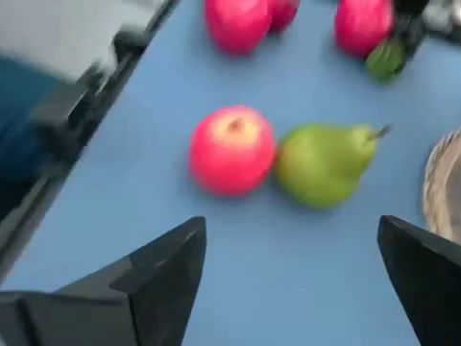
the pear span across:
0.07 meters
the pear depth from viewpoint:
0.24 meters
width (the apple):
0.07 meters
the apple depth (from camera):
0.24 meters
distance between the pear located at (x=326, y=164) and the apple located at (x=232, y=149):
0.07 meters
